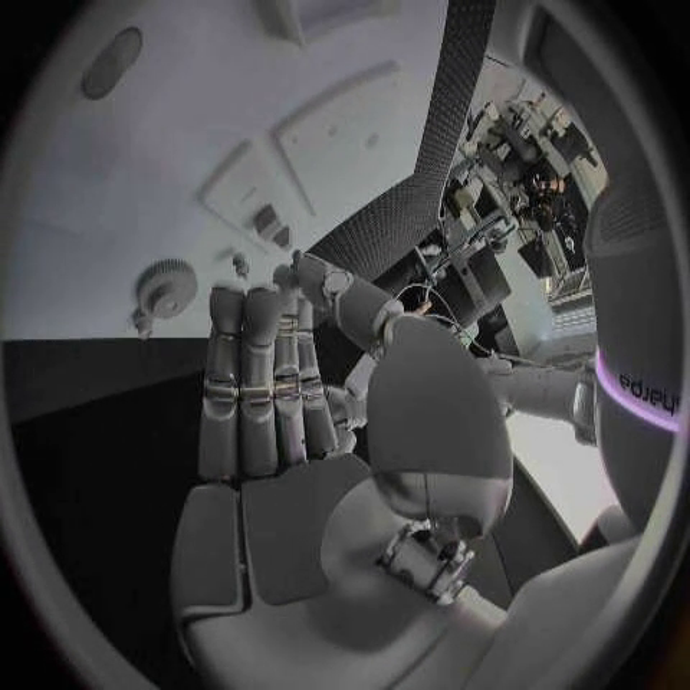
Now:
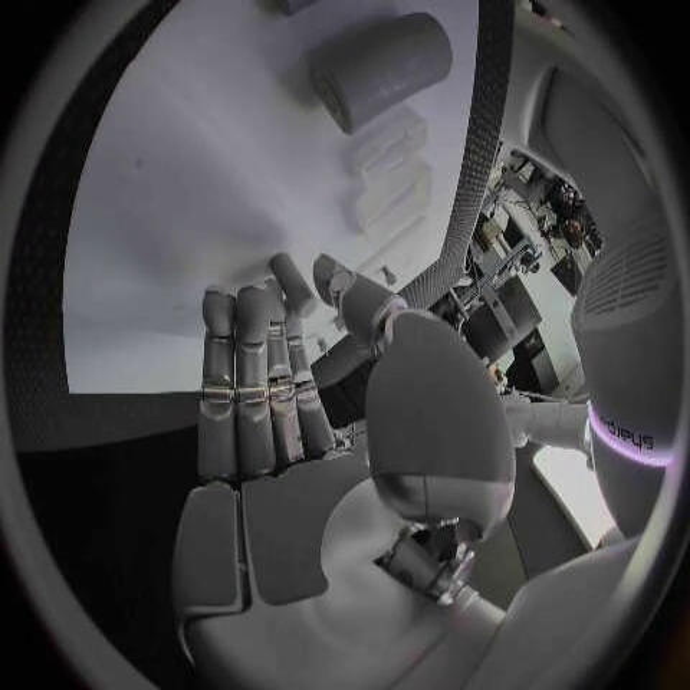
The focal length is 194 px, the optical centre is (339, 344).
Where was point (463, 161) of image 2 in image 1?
[449, 17]
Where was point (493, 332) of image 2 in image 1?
[462, 300]
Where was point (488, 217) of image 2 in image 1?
[460, 184]
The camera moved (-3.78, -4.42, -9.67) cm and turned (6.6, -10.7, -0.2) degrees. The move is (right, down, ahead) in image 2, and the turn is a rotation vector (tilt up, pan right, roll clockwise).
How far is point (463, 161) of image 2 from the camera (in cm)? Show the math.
Same point in image 1: (449, 17)
Lens distortion: too large to triangulate
Depth by eye ~ 15.1 cm
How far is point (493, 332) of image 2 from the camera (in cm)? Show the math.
Same point in image 1: (462, 300)
Lens distortion: too large to triangulate
Depth by eye ~ 104.8 cm
